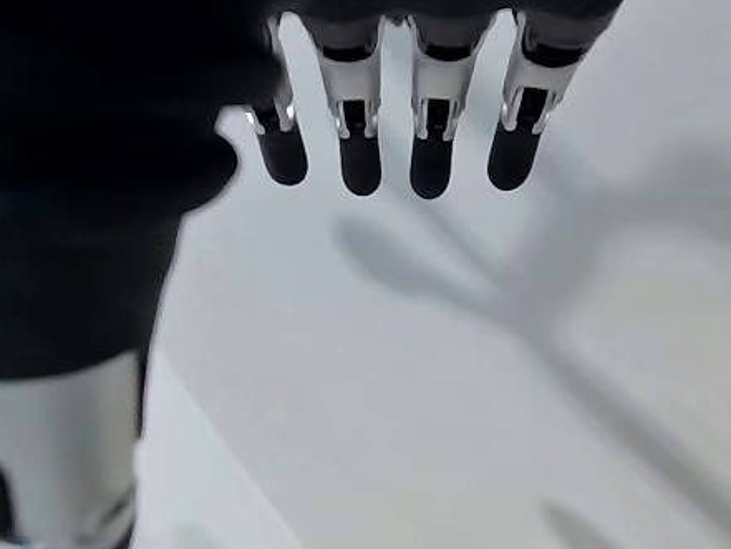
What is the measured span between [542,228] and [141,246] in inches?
12.69

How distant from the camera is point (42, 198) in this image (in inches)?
2.22

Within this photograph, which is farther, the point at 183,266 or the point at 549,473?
the point at 183,266

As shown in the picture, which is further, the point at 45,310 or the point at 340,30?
the point at 340,30

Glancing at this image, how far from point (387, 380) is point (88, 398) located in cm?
36.3

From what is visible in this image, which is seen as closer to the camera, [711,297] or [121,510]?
[121,510]

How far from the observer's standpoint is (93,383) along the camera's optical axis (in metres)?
0.073

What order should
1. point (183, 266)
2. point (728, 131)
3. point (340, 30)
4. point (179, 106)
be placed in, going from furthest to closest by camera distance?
point (183, 266) → point (728, 131) → point (340, 30) → point (179, 106)

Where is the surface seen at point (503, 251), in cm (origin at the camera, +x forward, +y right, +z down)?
(36.6, 9.8, -1.6)

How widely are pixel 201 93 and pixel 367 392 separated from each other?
1.284ft

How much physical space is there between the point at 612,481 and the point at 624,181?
0.213 metres

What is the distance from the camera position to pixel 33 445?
0.070 meters

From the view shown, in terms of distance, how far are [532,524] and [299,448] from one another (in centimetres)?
20.7

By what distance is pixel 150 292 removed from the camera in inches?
3.12

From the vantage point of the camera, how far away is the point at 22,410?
0.068m

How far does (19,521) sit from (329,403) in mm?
385

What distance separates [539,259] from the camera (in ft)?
1.168

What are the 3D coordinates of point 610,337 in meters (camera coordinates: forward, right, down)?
(0.347, 0.167, 0.043)

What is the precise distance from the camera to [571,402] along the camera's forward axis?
1.207 feet

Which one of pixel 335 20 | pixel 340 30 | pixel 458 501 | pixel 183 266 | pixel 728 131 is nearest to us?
pixel 335 20

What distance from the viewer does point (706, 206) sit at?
309 mm

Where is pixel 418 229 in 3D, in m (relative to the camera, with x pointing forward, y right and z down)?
(0.389, 0.040, -0.033)

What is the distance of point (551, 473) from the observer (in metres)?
0.386
